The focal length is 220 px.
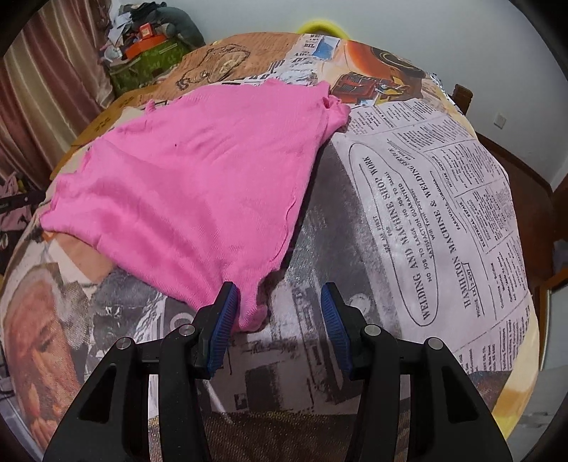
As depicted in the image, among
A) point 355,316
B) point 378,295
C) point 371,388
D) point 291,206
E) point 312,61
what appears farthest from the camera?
point 312,61

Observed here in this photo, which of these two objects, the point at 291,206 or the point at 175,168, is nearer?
the point at 291,206

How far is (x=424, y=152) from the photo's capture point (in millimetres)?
136

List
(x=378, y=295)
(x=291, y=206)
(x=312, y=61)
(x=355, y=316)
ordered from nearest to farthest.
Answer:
(x=355, y=316), (x=378, y=295), (x=291, y=206), (x=312, y=61)

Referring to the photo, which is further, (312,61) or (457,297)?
(312,61)

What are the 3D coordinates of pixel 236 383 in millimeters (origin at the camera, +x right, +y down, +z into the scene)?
(-21, 77, 95)

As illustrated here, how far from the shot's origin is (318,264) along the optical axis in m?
0.126

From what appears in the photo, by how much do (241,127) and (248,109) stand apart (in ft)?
0.106

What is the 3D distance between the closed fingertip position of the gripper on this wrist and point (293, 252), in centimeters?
2.8

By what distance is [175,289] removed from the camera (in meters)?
0.118

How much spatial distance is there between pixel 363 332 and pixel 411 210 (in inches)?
3.34

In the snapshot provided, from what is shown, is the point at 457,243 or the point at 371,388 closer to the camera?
the point at 371,388

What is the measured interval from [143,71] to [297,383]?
5.646 feet

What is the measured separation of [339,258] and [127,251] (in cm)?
13.8

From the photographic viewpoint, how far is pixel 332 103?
0.174 m

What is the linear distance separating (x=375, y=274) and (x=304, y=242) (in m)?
0.047

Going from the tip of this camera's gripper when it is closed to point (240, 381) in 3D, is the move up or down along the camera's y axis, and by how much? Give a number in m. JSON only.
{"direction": "down", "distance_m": 0.040}

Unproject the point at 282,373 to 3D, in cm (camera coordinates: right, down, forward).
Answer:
(0.3, 7.2, 10.0)

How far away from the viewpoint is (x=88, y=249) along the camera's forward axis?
0.127m

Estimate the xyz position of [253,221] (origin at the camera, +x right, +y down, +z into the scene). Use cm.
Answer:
(-1.4, -0.9, 13.1)

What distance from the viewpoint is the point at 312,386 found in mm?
95

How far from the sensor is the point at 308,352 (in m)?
0.106

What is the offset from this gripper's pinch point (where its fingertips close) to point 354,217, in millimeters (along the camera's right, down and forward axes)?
(46, -48, 1)

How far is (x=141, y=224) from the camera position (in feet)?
0.438

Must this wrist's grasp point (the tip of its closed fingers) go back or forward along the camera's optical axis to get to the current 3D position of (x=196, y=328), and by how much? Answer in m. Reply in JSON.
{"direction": "back", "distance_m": 0.052}

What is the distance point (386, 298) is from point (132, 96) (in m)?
1.014

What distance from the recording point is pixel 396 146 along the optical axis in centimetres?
14.9
